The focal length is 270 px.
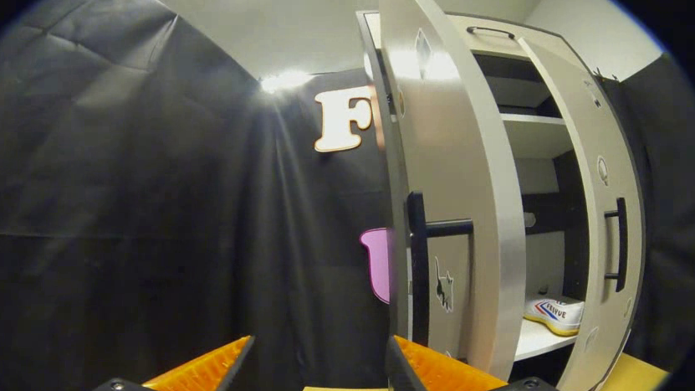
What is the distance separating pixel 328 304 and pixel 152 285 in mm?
624

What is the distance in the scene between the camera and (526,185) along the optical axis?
559mm

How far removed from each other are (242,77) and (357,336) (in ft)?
3.683

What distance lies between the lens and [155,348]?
313 mm

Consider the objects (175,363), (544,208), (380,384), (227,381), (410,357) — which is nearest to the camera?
(227,381)

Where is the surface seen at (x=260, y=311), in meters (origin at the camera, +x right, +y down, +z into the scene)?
(-0.263, 0.400, 0.711)

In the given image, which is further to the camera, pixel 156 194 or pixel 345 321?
pixel 345 321

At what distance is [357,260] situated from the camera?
86.7 centimetres

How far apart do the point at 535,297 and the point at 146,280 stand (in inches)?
33.77

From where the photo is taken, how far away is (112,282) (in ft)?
0.903

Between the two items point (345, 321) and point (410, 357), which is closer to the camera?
point (410, 357)

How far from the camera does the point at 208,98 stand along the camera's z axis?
611mm

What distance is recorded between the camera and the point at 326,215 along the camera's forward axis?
894mm

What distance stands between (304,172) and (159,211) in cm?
55.7

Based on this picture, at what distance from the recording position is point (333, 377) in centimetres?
81.0

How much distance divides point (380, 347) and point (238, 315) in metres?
0.539

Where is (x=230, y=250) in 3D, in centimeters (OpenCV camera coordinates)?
(-30.5, 16.0, 63.4)

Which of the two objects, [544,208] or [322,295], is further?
[322,295]

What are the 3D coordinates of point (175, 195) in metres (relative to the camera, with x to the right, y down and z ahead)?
(-0.354, -0.008, 0.470)

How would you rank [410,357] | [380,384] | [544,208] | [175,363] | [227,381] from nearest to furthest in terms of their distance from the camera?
[227,381] → [410,357] → [175,363] → [544,208] → [380,384]

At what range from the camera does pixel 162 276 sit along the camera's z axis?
1.288 ft

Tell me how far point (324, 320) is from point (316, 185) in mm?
543

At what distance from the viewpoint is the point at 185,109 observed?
0.518 meters
